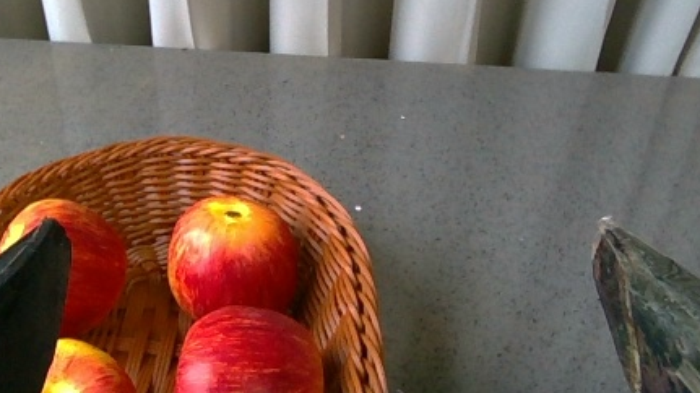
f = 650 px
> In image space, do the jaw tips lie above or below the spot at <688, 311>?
above
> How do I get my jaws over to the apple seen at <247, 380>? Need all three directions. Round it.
2 cm to the left, 15 cm down and 9 cm forward
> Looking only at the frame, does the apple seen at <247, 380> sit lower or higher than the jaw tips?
lower
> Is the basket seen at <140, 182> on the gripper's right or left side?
left
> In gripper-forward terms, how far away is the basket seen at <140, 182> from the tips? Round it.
27 cm
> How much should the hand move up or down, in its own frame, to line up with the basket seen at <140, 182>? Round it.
19 cm down
